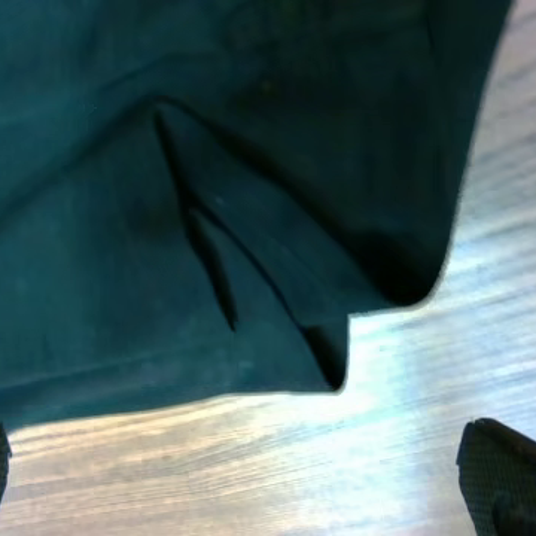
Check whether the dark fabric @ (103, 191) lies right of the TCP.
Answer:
nope
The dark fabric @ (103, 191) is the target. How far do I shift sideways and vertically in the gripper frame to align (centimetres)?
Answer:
left: 4.2 centimetres and up: 2.8 centimetres
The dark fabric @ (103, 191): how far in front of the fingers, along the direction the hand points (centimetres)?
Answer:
about 7.9 centimetres
